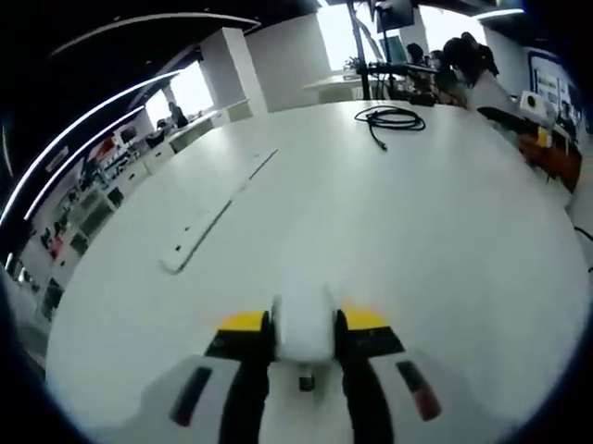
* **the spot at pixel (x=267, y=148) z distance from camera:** 400 millimetres.
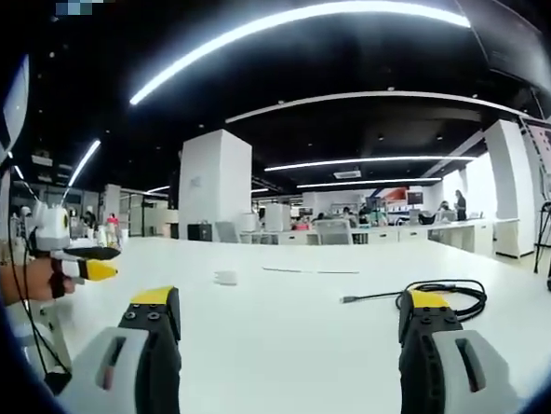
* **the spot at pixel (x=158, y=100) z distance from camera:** 2395 millimetres.
